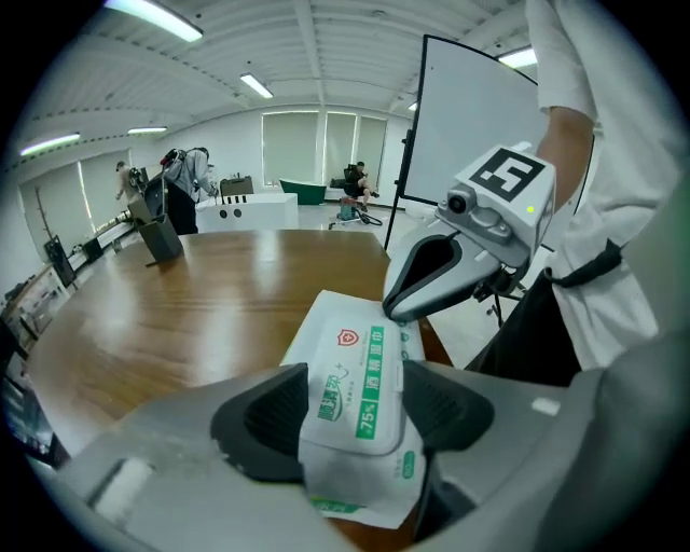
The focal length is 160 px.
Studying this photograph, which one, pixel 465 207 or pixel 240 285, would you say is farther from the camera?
pixel 240 285

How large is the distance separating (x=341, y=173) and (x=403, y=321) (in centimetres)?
473.9

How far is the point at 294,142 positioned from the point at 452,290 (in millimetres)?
4926

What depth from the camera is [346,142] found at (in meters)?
3.399

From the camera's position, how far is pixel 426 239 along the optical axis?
148 mm

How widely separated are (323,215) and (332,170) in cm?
155.7

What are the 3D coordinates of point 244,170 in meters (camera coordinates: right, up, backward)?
(-2.841, 2.964, -3.457)

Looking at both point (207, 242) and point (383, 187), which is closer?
point (207, 242)

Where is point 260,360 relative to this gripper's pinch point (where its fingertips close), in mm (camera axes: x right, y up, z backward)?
(-95, -25, -28)

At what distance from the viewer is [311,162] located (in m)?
3.628

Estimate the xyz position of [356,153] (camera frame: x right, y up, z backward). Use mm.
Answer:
(176, 3269, -3570)

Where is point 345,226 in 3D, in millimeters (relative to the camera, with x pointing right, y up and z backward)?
(-71, 967, -2855)

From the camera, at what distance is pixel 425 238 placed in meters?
0.150

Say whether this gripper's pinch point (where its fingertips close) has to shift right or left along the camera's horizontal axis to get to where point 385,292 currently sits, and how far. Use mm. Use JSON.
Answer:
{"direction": "right", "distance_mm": 24}

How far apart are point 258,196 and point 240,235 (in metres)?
1.906

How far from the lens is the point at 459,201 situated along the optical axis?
0.399 feet

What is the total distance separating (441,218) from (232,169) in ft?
17.907

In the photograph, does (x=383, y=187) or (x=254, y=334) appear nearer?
(x=254, y=334)

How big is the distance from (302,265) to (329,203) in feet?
14.981

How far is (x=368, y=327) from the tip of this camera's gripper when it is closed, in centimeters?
2.1

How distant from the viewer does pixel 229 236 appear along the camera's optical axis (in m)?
0.365

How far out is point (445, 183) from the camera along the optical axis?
0.671m

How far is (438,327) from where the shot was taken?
1.290 meters

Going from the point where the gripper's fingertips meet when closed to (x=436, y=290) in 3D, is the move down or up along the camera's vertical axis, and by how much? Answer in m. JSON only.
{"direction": "up", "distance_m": 0.045}

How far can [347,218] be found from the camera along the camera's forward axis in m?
3.009

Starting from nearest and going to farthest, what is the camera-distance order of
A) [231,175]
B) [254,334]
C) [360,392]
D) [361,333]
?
[360,392] → [361,333] → [254,334] → [231,175]

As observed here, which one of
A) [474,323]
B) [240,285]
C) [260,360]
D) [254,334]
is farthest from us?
[474,323]
